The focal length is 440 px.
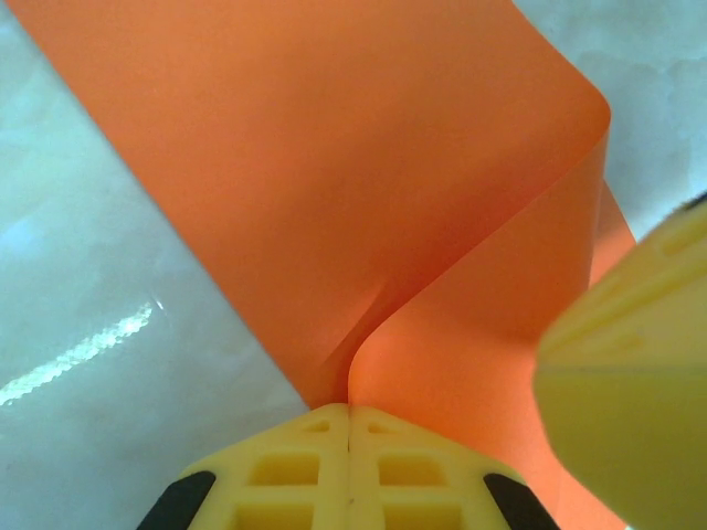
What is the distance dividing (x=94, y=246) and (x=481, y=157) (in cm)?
8.6

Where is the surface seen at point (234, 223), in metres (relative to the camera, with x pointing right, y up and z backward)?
(-0.023, 0.009, -0.088)

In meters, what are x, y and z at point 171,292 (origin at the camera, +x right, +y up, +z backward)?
(-0.034, -0.005, -0.085)

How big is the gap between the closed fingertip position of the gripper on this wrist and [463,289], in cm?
4.1

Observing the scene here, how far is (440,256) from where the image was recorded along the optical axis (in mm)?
101

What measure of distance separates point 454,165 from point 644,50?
69 millimetres

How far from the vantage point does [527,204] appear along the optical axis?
0.107 meters

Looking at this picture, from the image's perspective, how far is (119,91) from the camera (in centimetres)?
8.2

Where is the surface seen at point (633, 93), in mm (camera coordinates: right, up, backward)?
(79, 48, -118)

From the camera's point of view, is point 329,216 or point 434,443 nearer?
point 434,443

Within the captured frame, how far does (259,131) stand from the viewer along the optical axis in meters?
0.089

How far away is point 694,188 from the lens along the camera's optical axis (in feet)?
0.409

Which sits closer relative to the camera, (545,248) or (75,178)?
(75,178)

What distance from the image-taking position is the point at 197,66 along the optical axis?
8.5 centimetres

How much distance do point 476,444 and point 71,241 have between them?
0.098 m

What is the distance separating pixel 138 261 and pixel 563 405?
2.98 inches

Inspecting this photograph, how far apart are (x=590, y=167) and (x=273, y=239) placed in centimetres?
8.5

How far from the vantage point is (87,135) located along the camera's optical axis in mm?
81

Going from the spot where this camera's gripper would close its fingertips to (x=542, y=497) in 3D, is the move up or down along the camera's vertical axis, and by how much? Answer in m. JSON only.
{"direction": "down", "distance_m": 0.023}

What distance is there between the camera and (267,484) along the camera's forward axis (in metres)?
0.072

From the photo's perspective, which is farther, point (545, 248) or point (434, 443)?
point (545, 248)

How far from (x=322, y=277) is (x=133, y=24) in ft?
0.201

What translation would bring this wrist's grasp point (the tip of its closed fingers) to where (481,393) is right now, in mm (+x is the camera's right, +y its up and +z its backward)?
(32, 4, -11)

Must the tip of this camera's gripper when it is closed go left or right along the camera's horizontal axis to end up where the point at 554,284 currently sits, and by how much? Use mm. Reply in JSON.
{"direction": "right", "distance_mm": 53}

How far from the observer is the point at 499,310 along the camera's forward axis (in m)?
0.106
